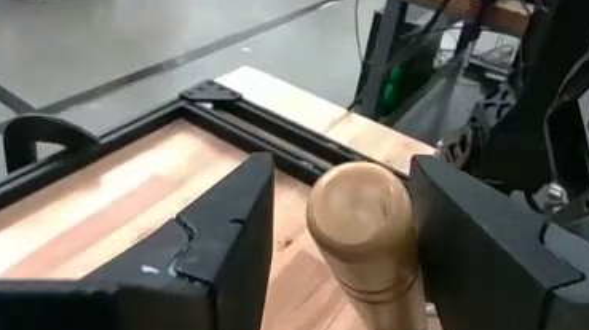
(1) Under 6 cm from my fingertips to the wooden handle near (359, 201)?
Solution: Yes.
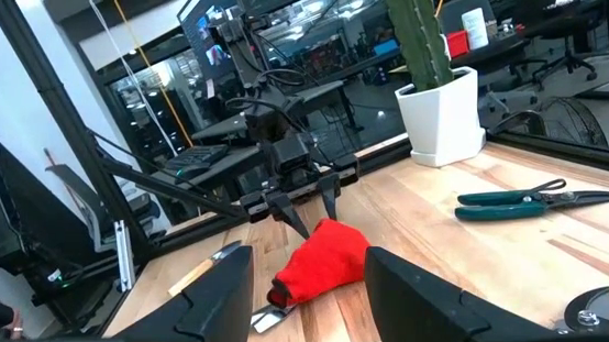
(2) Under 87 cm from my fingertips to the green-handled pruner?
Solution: Yes.
